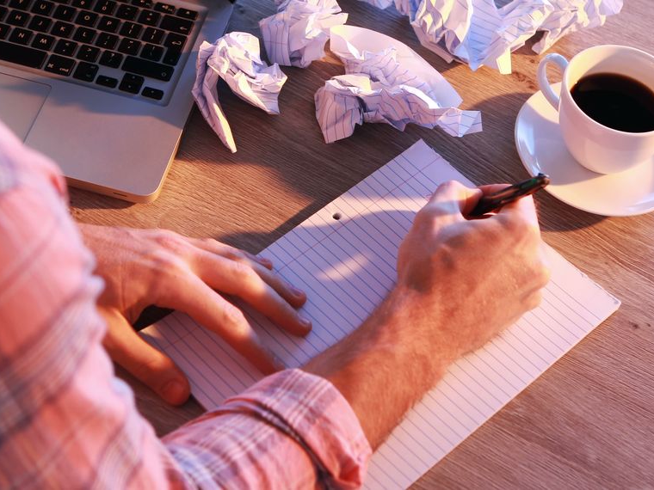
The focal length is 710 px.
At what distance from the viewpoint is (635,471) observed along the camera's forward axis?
67cm

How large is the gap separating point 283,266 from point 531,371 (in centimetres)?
28

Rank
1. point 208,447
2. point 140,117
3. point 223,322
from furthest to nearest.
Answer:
point 140,117, point 223,322, point 208,447

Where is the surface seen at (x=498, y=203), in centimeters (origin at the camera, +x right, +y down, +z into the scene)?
(18, -4, 74)

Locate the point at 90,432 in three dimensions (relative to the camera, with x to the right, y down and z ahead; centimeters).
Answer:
(-13, 11, 41)

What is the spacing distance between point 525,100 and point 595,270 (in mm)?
241

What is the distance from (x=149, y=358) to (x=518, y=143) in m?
0.48

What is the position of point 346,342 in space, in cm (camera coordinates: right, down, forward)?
(2, 10, 69)

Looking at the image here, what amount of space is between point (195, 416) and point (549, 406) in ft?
1.14

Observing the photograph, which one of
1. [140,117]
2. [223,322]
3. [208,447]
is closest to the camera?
[208,447]

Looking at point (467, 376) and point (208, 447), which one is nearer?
point (208, 447)

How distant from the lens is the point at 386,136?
0.85 m

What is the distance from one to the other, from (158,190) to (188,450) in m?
0.32

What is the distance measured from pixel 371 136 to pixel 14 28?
1.45 feet

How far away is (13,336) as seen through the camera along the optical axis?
36 cm

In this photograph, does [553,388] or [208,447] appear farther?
[553,388]

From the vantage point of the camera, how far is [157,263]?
0.69 m

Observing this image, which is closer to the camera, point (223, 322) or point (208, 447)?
point (208, 447)

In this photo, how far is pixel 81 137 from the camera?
792 mm

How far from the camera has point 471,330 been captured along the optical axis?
0.70 m

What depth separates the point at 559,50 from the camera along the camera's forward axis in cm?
92

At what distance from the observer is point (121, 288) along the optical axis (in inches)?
26.7

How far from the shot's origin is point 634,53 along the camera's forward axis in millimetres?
779
